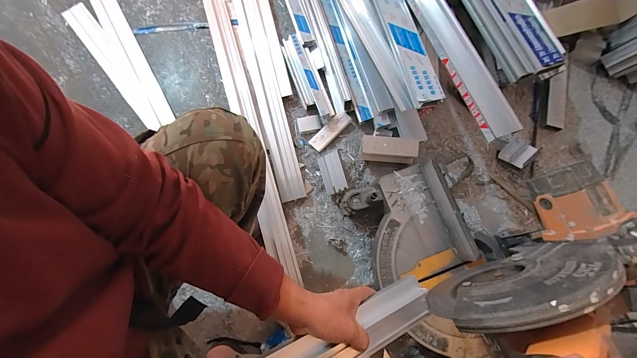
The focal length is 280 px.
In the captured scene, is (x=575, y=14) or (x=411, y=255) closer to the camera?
(x=411, y=255)

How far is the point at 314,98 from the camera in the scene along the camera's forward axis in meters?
0.770

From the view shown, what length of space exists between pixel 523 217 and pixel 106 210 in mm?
906

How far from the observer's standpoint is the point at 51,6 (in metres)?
0.872

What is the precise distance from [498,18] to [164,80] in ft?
3.015

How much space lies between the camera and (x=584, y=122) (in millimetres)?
806

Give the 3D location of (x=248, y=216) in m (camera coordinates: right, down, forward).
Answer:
(-0.126, 0.067, 0.497)

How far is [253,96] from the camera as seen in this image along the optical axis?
81.8 cm

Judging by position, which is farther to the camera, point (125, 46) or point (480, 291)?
point (125, 46)

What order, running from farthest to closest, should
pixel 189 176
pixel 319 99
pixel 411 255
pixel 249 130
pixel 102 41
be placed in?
pixel 102 41
pixel 319 99
pixel 411 255
pixel 249 130
pixel 189 176

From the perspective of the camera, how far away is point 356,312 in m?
0.388

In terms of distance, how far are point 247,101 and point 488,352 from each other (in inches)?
33.55

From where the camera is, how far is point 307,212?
766 mm

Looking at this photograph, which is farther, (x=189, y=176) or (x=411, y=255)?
(x=411, y=255)

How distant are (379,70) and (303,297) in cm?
59.9

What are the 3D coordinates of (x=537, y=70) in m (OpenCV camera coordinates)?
(0.485, -0.241, 0.611)

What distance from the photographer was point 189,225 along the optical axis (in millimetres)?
308

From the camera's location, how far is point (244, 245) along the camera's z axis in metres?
0.337

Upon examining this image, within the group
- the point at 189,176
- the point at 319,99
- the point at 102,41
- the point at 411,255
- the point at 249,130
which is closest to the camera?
the point at 189,176

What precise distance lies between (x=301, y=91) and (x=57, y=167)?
2.133 feet

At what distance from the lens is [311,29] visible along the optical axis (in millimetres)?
833

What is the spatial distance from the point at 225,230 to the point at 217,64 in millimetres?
698

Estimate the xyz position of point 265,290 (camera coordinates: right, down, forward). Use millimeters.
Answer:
(-63, 134, 330)
